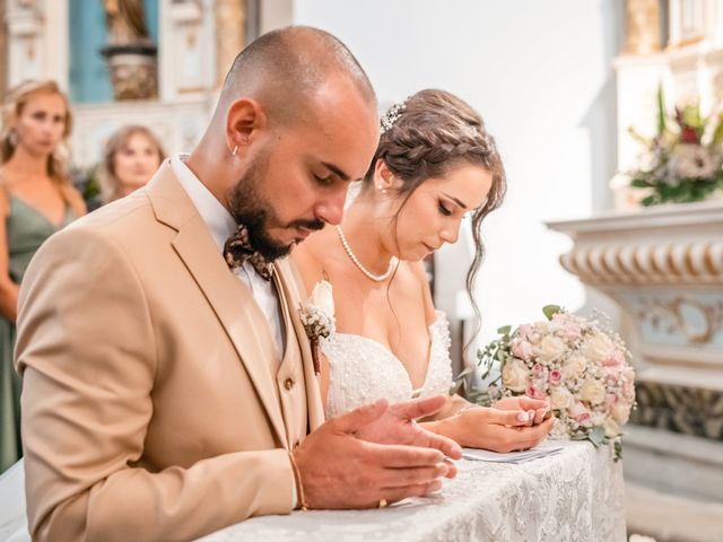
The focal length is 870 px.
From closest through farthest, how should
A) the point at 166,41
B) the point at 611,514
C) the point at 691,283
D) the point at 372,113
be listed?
the point at 372,113 < the point at 611,514 < the point at 691,283 < the point at 166,41

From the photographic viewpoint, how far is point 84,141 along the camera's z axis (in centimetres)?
809

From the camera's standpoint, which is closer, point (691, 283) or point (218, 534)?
point (218, 534)

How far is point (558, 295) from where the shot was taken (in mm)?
5238

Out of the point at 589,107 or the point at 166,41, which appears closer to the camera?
the point at 589,107

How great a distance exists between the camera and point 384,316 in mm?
2549

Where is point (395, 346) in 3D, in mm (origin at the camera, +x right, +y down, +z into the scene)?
(101, 221, 2547)

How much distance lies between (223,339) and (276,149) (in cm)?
33

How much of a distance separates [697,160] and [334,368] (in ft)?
8.96

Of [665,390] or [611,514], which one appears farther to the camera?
[665,390]

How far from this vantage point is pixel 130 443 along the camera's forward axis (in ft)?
4.33

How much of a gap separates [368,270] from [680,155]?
2425 millimetres

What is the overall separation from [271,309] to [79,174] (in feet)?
18.9

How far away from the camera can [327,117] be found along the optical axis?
146cm

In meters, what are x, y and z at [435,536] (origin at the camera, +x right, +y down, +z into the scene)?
(0.12, 0.42, 1.35)

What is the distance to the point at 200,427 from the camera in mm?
1385

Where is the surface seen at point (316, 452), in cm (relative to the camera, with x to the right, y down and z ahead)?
(-7, 29, 139)

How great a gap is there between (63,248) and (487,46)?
4.62m

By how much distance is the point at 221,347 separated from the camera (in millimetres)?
1421

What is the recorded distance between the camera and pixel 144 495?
1.26 m

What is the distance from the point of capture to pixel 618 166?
516cm

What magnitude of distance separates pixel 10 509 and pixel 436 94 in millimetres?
1525

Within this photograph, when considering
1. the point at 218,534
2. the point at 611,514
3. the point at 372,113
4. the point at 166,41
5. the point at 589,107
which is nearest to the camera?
the point at 218,534
